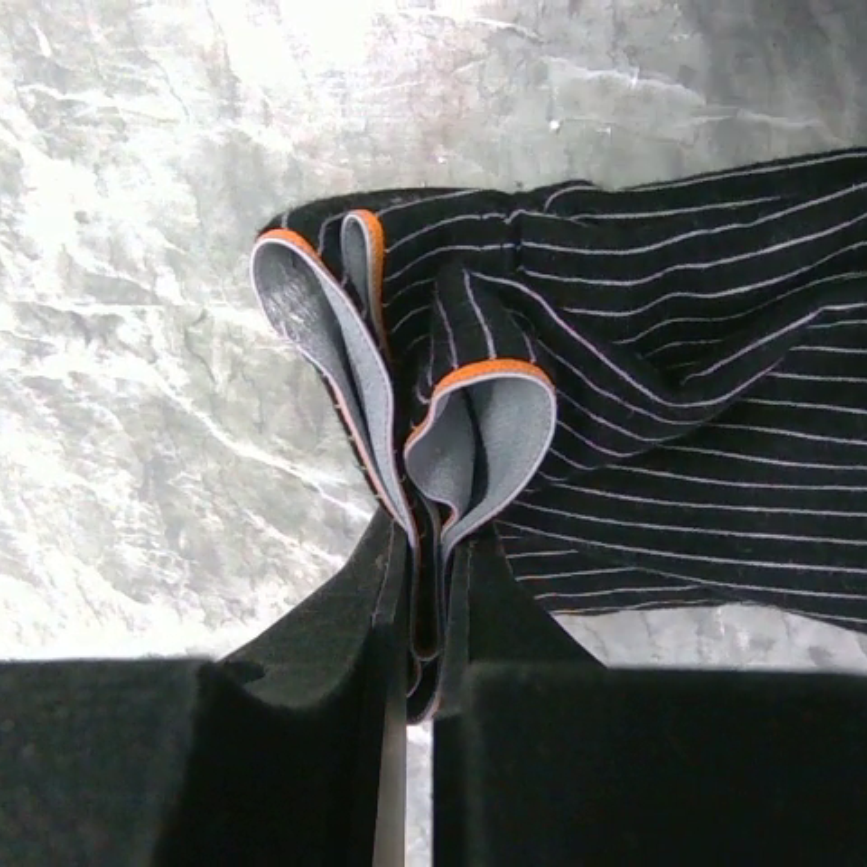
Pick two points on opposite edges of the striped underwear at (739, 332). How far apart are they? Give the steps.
Physical size ~ 8.1 cm
Edges: (735, 171), (748, 602)
Apparent size = sqrt((748 - 735)**2 + (602 - 171)**2) = 431 px
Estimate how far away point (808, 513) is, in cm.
14.3
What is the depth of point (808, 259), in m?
0.12
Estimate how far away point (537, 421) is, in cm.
11.2
